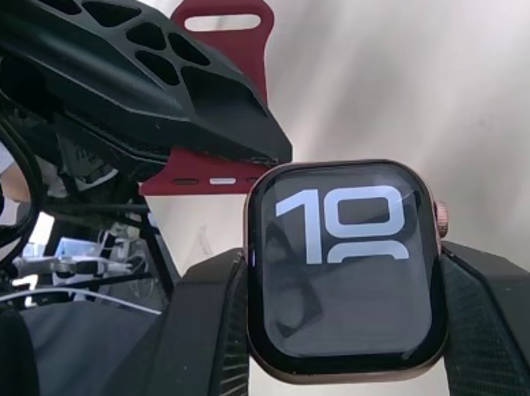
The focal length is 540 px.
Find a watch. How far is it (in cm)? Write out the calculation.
Pixel: (346, 272)
Opposite edges: (342, 162), (349, 382)
Apparent size = sqrt((349 - 342)**2 + (382 - 162)**2) = 220 px
Physical size ~ 4.0 cm
Depth = focal length * physical size / apparent size = 540 * 4.0 / 220 = 9.8 cm
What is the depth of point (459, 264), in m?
0.087
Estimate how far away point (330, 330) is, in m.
0.090
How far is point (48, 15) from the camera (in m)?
0.103
